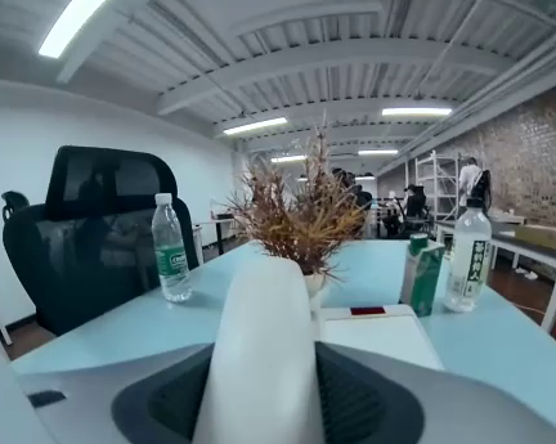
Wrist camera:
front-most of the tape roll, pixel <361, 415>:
tape roll not visible
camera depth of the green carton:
9 in
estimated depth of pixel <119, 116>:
80 in
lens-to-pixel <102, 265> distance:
13 in
